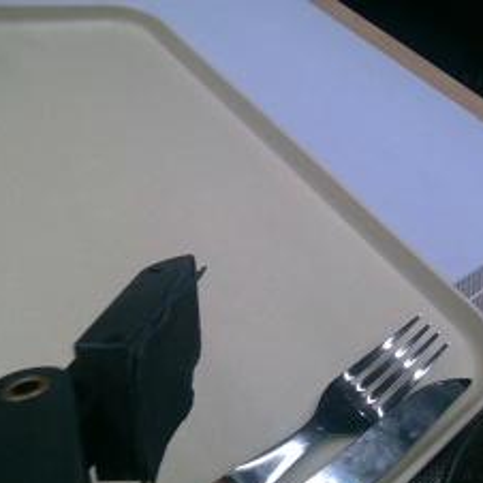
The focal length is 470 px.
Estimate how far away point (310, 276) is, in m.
0.231
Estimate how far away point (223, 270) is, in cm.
22.0
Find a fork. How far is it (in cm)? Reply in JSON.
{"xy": [366, 390], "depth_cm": 19.2}
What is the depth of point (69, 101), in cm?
27.7
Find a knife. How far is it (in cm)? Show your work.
Position in the image: (377, 452)
Edges: (365, 435), (390, 464)
Apparent size = √((390 − 365)² + (464 − 435)²) = 38 px
Actual size ≈ 1.3 cm
Distance = focal length × actual size / apparent size = 470 × 1.3 / 38 = 16.1 cm
